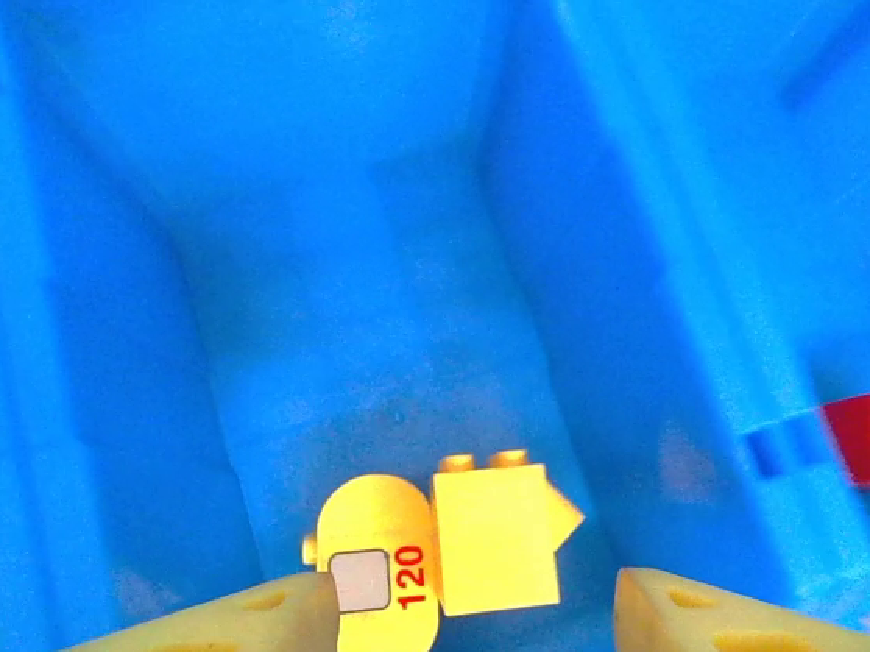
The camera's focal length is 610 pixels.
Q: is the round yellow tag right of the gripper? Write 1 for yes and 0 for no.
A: 0
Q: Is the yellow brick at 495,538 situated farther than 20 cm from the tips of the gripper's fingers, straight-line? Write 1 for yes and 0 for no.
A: 0
